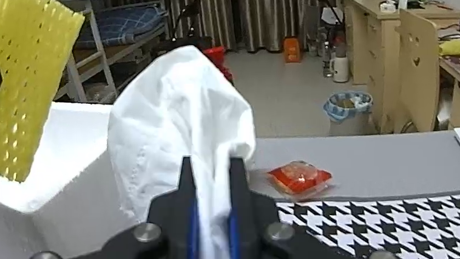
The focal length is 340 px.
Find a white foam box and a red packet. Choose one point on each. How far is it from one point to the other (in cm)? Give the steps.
White foam box: at (80, 179), depth: about 23.3 cm
Red packet: at (300, 177), depth: about 41.1 cm
Difference in the image plane: about 21.9 cm
Depth difference = 41.1 - 23.3 = 17.8 cm
Total distance = sqrt(difference in the image plane^2 + depth difference^2) = sqrt(21.9^2 + 17.8^2) = 28.2 cm
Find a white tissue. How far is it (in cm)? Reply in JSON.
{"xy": [184, 113], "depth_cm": 13.8}
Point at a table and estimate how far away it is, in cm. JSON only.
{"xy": [403, 228], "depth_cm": 31.5}
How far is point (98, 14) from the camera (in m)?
3.656
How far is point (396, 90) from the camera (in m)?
1.648
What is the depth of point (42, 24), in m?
0.183
